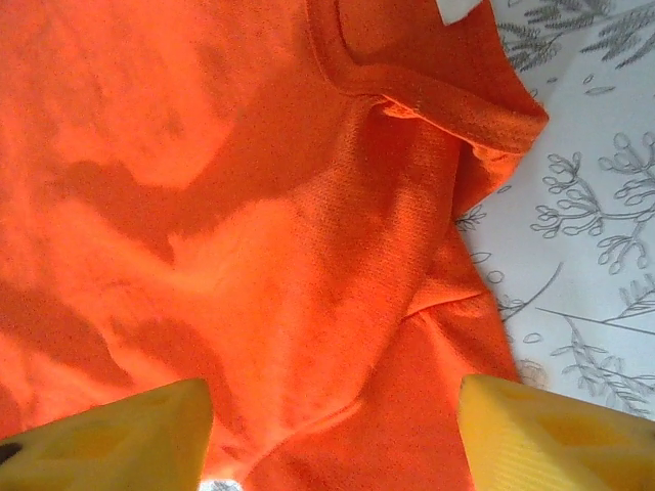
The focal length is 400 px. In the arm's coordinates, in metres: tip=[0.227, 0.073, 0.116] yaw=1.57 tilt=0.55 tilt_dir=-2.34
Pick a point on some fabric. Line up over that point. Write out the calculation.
Fabric: at (206, 205)
Spot straight below the gripper: (415, 311)
Error right in the picture: about -0.112 m
Error up in the picture: about 0.050 m
Picture right, in the arm's axes = (cos(yaw), sin(yaw)) = (cos(1.57), sin(1.57)) = (0.001, 1.000)
Picture up, in the arm's axes = (-sin(yaw), cos(yaw)) = (-1.000, 0.001)
Move = error right * picture right + error up * picture up = -0.112 * (0.001, 1.000) + 0.050 * (-1.000, 0.001) = (-0.050, -0.112) m
Target = tip + move = (0.227, 0.073) + (-0.050, -0.112) = (0.177, -0.039) m
Distance to move = sqrt((-0.050)^2 + (-0.112)^2) = 0.123 m
Lined up before moving (within 0.02 m)? 0.123 >= 0.02, so no
